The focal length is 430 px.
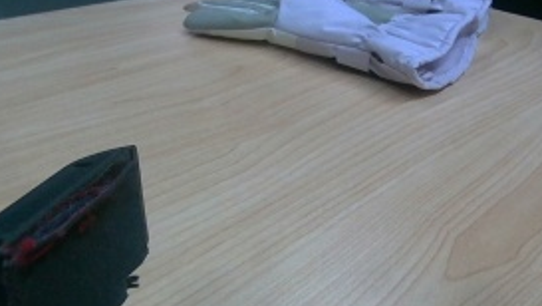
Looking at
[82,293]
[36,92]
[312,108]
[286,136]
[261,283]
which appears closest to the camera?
[82,293]

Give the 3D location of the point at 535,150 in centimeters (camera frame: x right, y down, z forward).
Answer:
(15.0, -0.2, 23.1)

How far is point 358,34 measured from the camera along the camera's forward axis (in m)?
0.305

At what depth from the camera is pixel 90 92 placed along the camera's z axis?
30.7 cm

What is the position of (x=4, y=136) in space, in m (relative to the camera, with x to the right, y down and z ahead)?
(-0.150, -0.010, 0.261)

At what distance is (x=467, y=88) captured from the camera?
0.299 metres

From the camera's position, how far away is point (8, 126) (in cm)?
27.1

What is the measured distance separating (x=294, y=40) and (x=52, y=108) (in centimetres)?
17.9

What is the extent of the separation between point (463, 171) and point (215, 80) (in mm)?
185

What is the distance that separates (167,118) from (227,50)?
0.392 feet

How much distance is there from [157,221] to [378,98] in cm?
16.8

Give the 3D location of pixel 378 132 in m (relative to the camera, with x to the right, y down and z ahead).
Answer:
(0.064, -0.013, 0.253)

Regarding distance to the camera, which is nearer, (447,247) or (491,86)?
(447,247)

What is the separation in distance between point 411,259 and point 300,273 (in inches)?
1.79

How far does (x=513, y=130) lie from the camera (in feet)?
0.816

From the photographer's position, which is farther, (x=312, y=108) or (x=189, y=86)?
(x=189, y=86)

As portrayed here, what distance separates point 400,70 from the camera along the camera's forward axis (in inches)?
11.16

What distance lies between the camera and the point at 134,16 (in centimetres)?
45.8

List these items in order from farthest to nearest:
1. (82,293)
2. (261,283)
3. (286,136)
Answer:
(286,136), (261,283), (82,293)

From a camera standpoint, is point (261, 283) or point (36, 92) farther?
point (36, 92)

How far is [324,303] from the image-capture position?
0.155 meters

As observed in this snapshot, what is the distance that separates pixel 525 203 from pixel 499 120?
3.27 inches

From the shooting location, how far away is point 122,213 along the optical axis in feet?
0.267
